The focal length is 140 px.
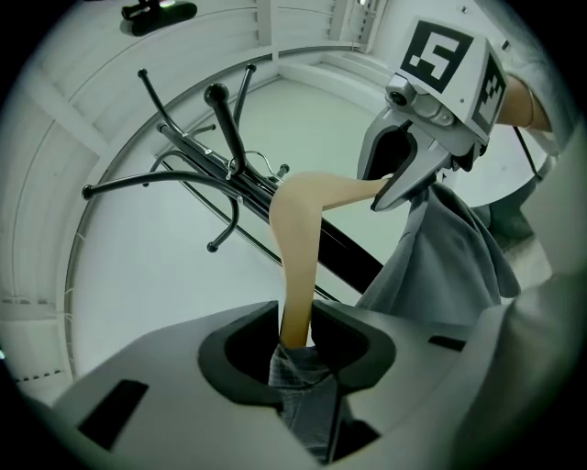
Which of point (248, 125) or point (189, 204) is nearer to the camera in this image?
point (189, 204)

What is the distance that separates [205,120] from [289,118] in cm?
74.2

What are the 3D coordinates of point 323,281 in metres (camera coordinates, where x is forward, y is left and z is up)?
(0.641, -0.137, -0.233)

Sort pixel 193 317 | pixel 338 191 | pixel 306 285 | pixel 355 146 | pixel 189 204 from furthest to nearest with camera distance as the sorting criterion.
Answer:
pixel 355 146 > pixel 189 204 > pixel 193 317 > pixel 338 191 > pixel 306 285

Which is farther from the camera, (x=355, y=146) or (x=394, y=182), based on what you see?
(x=355, y=146)

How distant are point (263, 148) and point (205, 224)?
1.964 feet

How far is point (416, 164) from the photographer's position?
10.4 centimetres

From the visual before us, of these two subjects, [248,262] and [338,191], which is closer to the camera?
[338,191]

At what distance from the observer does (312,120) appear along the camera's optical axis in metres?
0.91

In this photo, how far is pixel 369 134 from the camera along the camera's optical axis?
141mm

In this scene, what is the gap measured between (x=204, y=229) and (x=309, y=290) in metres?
0.67

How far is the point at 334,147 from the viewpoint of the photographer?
84.1cm

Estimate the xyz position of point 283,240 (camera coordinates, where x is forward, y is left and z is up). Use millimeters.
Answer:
(111, 9, -5)

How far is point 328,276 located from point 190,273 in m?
0.65

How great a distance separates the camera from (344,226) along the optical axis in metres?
0.70

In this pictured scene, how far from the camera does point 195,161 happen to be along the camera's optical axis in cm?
19.2

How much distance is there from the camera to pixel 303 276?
105 mm

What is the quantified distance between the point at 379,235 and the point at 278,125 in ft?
3.36

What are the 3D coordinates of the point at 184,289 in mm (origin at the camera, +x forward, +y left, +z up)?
(507, 503, -257)

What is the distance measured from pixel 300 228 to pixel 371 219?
73.9 centimetres

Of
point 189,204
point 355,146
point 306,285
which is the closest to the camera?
point 306,285

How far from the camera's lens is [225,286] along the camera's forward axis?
536mm

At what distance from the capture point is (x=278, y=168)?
30.45 inches
